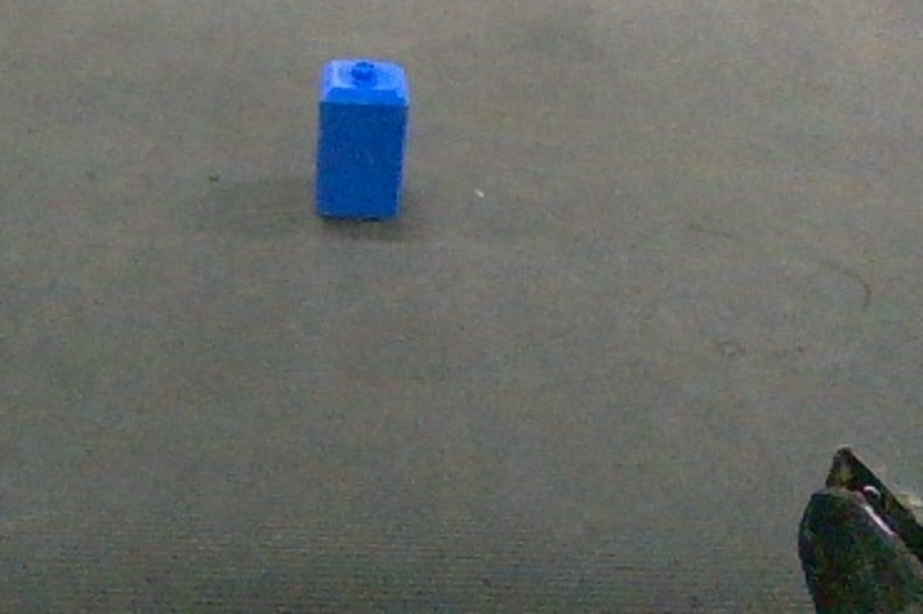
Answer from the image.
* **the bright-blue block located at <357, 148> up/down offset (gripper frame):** down: 17.2 centimeters
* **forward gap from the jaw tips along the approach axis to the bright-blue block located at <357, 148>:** 39.7 centimeters
